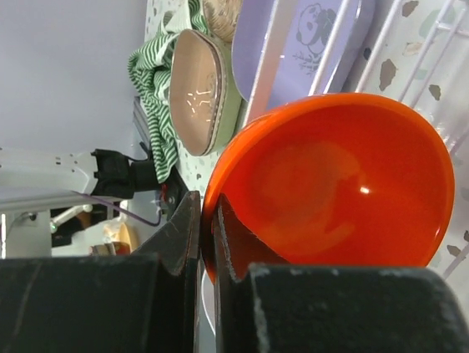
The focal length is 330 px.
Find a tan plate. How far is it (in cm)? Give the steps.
Pixel: (196, 72)
Edges: (188, 151), (200, 37)
Apparent size = √((200 − 188)² + (151 − 37)²) = 115 px
Real size ≈ 14.7 cm
Distance from the camera = focal length × real size ÷ apparent size = 330 × 14.7 ÷ 115 = 42.2 cm
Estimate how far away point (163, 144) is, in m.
0.643
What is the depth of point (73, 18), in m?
0.727
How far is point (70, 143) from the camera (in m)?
0.888
